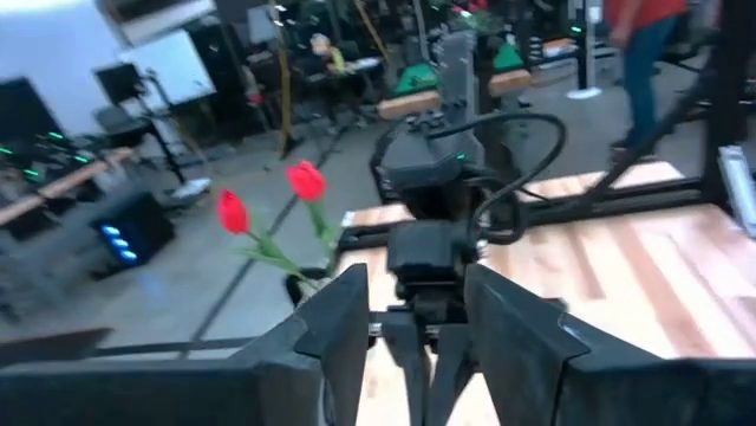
What's the minimum gripper opening that fits around the flower near (305, 178)?
(A) 0.072 meters
(B) 0.047 meters
Answer: B
For this image, determine the depth of the flower near (305, 178).
(A) 0.429 meters
(B) 0.933 meters
Answer: A
